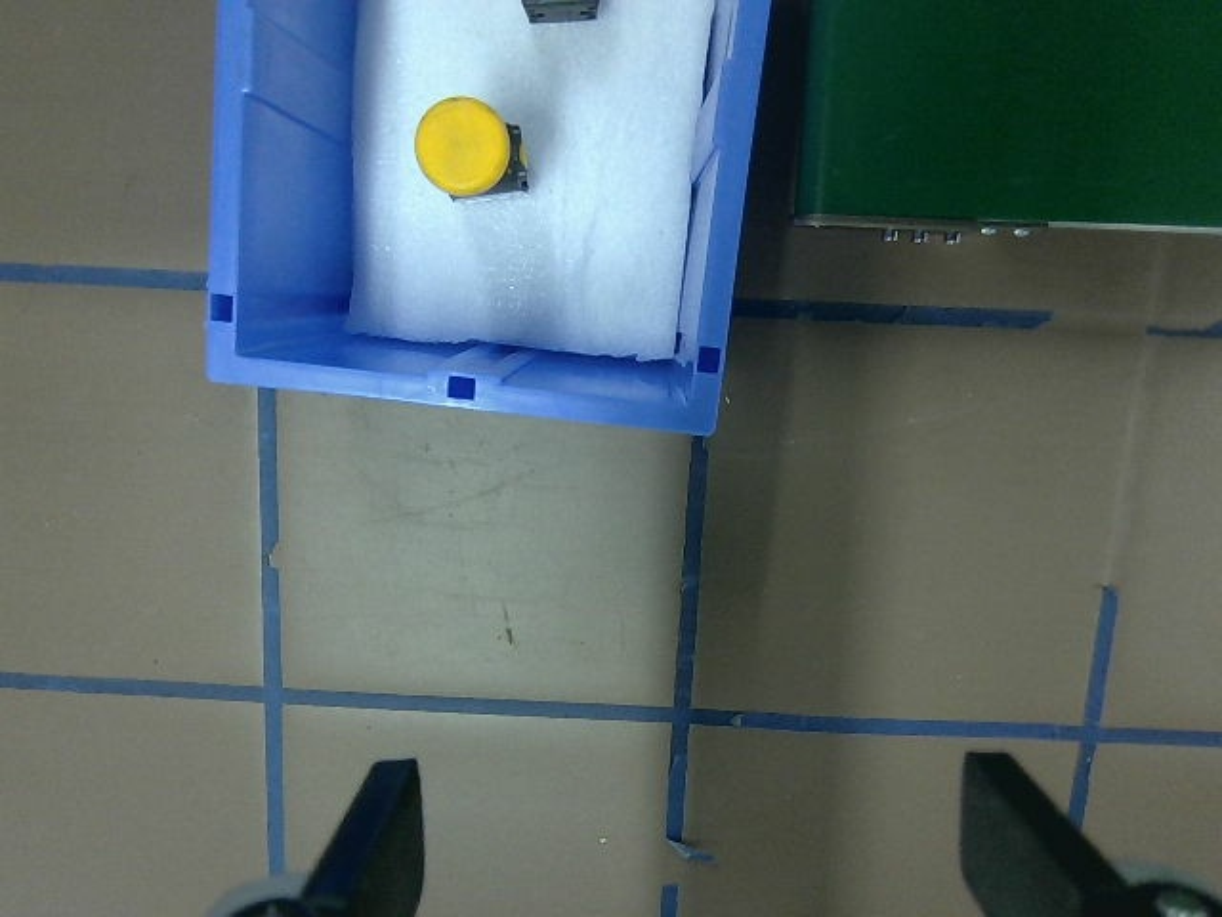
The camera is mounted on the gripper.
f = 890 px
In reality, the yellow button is four centimetres wide.
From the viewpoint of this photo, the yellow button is thirty-six centimetres away.
